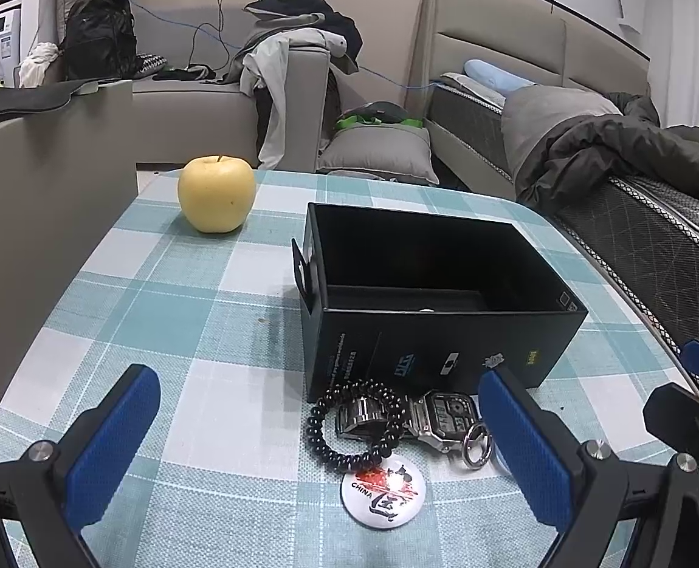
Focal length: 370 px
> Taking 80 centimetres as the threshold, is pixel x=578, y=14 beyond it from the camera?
yes
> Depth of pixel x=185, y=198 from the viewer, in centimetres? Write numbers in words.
thirty centimetres
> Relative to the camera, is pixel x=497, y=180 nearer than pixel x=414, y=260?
no
